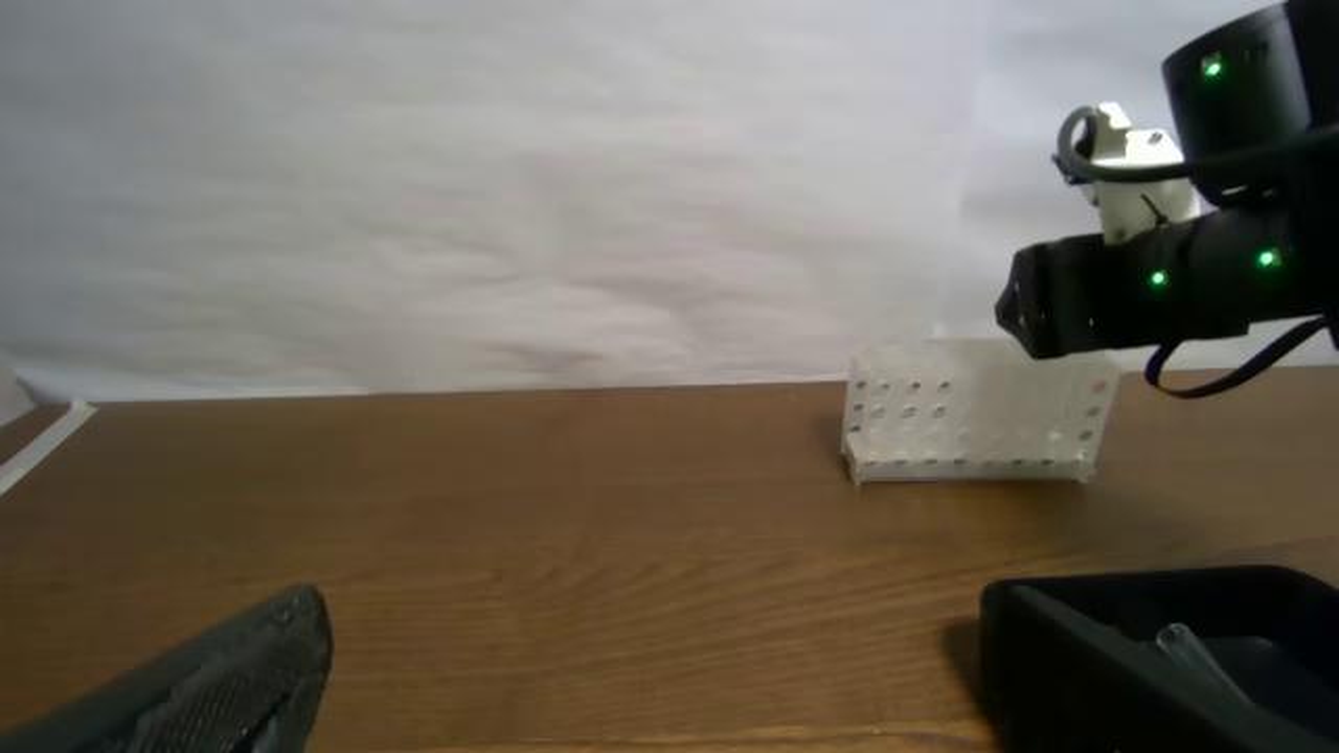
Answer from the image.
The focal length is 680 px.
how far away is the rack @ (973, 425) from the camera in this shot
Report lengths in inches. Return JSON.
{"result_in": 19.1}
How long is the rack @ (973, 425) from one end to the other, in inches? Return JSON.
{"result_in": 7.3}
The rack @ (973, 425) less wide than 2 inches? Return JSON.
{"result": false}
